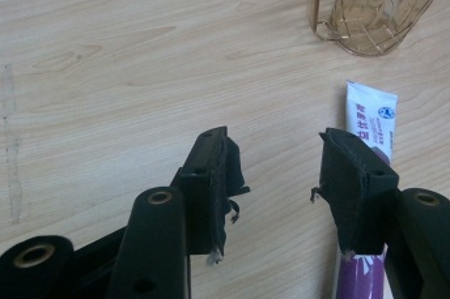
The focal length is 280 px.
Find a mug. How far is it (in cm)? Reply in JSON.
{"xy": [370, 17], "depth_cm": 23.0}
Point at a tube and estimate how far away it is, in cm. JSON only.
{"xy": [368, 133], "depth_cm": 21.0}
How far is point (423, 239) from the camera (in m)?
0.058
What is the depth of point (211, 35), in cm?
27.1
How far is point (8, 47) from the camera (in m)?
0.261
